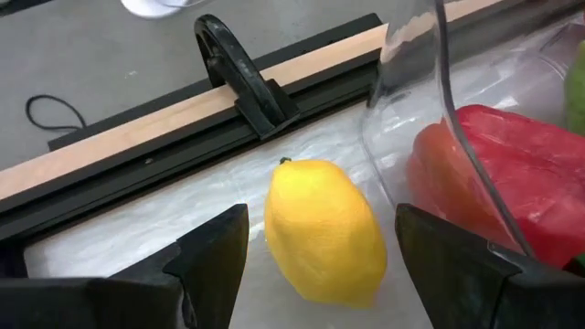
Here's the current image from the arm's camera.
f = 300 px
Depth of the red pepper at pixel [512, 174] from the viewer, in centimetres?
10.9cm

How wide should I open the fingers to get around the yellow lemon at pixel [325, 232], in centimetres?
4.8cm

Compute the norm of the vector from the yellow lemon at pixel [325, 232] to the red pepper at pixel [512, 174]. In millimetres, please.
73mm

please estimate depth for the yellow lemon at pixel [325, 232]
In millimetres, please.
109mm

